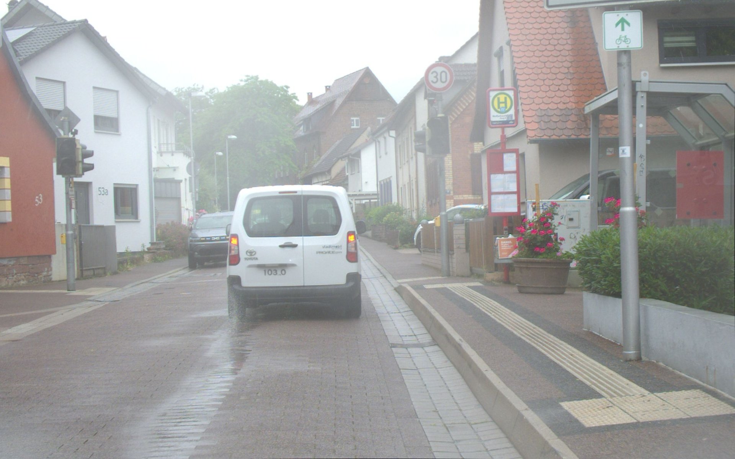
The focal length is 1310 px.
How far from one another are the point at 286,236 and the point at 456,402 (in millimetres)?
6794

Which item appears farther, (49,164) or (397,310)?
(49,164)

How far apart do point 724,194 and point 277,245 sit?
5.57m

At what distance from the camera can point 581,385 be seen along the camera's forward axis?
9.43 m

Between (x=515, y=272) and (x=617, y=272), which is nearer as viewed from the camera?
(x=617, y=272)

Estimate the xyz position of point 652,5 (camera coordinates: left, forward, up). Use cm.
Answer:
(-217, 991, 165)

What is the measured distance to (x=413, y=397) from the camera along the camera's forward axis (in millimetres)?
10291

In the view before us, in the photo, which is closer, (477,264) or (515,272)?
(515,272)

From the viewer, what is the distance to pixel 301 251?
1661 centimetres

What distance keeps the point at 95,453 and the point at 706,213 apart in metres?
8.32

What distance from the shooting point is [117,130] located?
141 feet

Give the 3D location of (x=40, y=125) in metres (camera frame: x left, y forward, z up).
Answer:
(7.23, 29.18, 2.20)

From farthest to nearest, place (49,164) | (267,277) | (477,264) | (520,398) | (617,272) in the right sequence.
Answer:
(49,164), (477,264), (267,277), (617,272), (520,398)

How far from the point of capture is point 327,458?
7.81 meters

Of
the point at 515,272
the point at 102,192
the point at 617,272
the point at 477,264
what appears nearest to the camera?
the point at 617,272

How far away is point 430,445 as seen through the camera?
829 centimetres

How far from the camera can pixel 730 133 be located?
1565cm

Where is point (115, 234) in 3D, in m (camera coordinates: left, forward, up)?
(6.72, 35.40, -0.26)

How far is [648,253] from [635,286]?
0.29 m

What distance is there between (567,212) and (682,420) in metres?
13.3

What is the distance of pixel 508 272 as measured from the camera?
69.7ft

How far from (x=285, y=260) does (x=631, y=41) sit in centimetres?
1155

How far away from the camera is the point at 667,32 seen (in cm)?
2550
